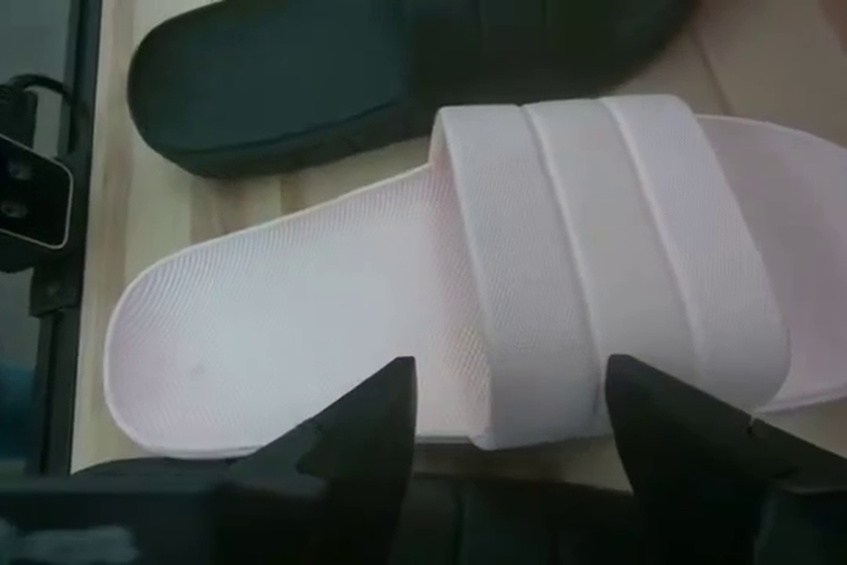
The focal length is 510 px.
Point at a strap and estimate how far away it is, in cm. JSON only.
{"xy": [592, 236], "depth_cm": 11.7}
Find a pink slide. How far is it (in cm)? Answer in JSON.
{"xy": [480, 298], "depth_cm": 11.2}
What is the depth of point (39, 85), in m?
0.256
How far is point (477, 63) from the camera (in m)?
0.175
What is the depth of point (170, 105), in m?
0.205
